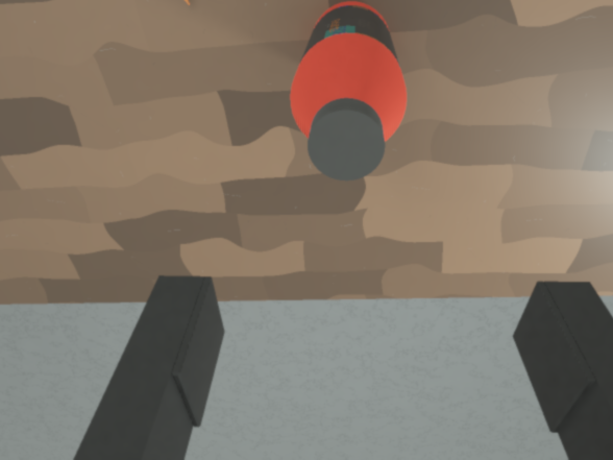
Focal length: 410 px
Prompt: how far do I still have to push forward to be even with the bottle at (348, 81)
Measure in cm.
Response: That'd be 10.1 centimetres.

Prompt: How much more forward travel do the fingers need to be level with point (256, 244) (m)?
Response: Approximately 0.229 metres.

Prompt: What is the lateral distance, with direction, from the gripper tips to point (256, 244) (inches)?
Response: Best guess: 3.3 inches left.

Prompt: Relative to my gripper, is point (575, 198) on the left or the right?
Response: Right, I think.

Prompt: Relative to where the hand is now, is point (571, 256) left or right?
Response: Right.

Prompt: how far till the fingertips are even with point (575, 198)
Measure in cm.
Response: Something like 22.1 centimetres.

